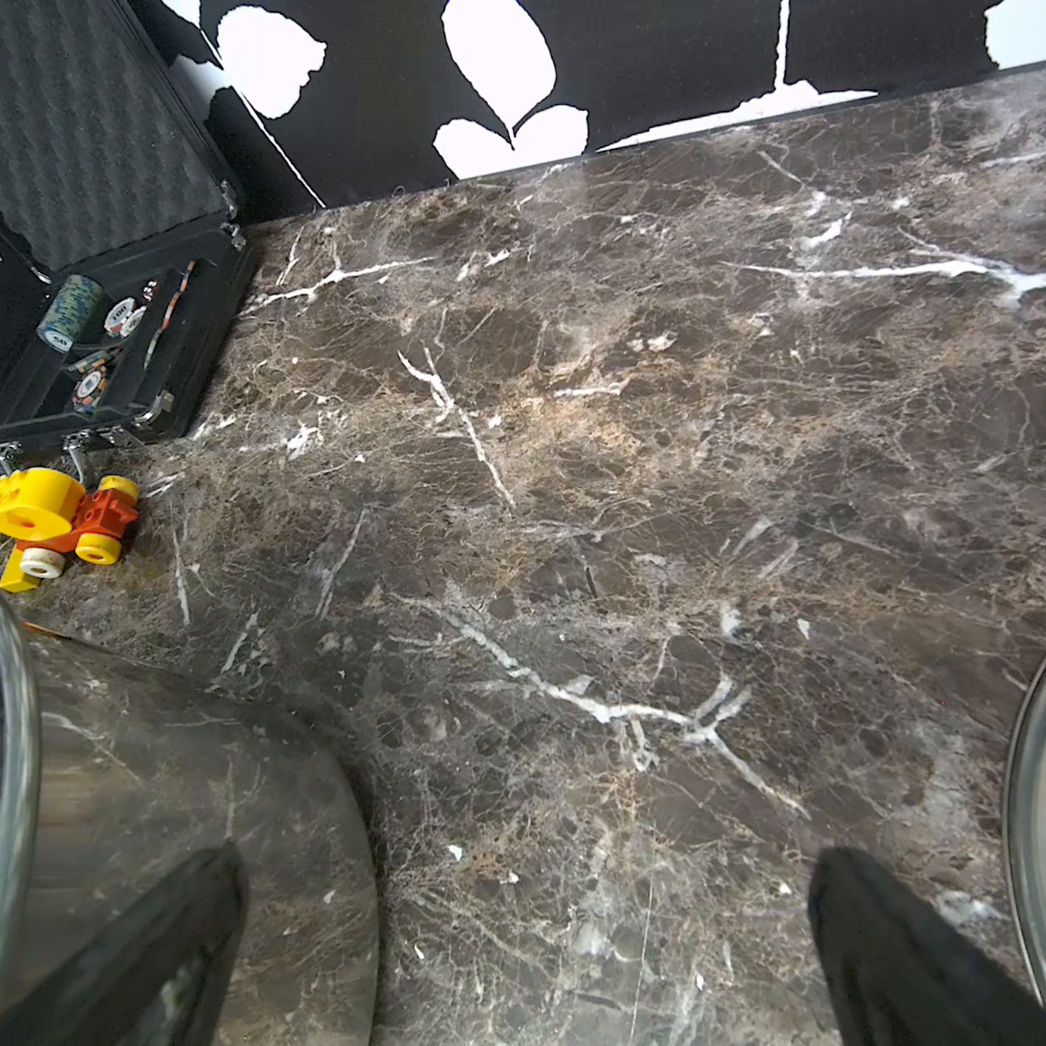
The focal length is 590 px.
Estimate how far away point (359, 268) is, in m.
0.497
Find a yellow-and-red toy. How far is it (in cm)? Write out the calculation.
Location: (43, 510)
Edges: (5, 534), (135, 507)
Apparent size = sqrt((135 - 5)**2 + (534 - 507)**2) = 133 px
Real size ~ 9.5 cm
Depth = focal length * real size / apparent size = 590 * 9.5 / 133 = 42.1 cm
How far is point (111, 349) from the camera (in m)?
0.562
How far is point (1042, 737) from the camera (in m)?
0.208
